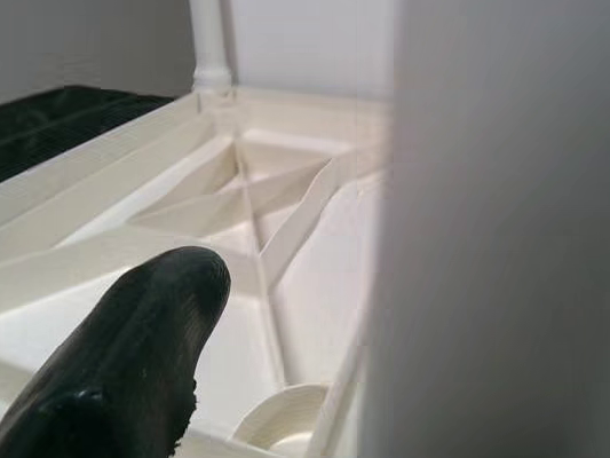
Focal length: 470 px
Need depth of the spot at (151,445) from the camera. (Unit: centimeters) 6.7 cm
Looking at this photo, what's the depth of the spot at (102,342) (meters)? 0.065 m
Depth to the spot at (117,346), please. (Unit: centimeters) 6.5 cm
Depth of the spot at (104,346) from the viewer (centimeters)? 6.5 cm
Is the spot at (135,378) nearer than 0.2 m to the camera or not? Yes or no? Yes
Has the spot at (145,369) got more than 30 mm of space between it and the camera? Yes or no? Yes
